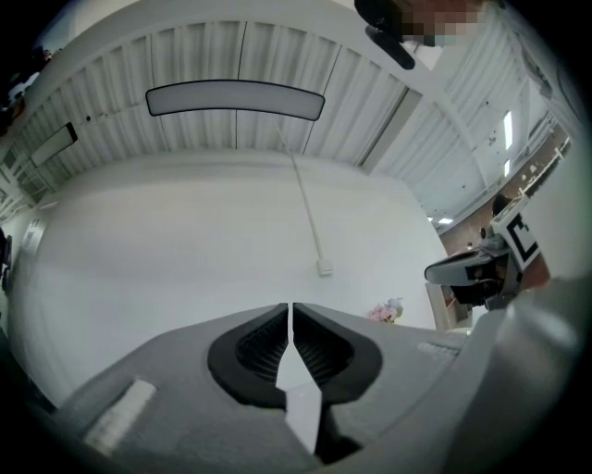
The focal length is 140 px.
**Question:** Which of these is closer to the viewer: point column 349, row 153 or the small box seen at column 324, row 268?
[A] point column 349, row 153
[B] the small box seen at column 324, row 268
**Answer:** [B] the small box seen at column 324, row 268

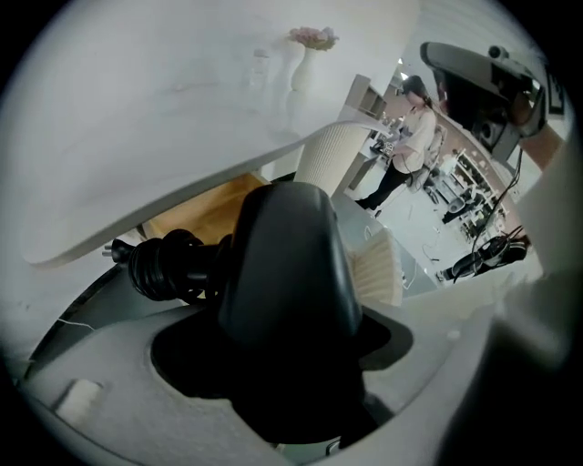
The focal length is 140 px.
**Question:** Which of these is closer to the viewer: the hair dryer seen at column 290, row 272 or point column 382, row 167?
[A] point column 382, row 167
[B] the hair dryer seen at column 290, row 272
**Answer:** [B] the hair dryer seen at column 290, row 272

